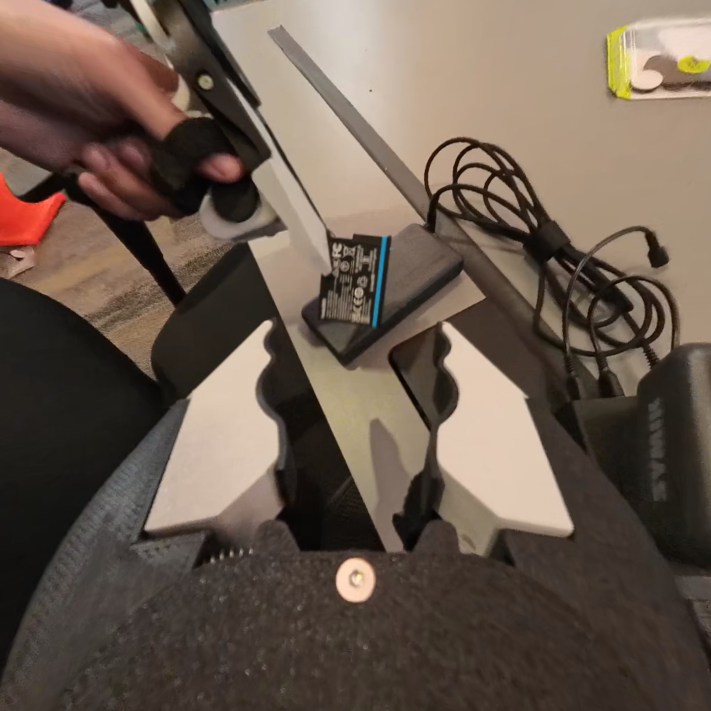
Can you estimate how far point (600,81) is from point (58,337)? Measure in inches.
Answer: approx. 24.6 inches
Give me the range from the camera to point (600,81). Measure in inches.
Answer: approx. 13.0 inches
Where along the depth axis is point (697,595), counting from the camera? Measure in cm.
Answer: approx. 15.1 centimetres
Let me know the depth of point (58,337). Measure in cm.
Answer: approx. 34.8 centimetres
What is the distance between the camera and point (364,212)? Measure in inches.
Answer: approx. 12.7 inches
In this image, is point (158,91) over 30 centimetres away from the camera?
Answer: no
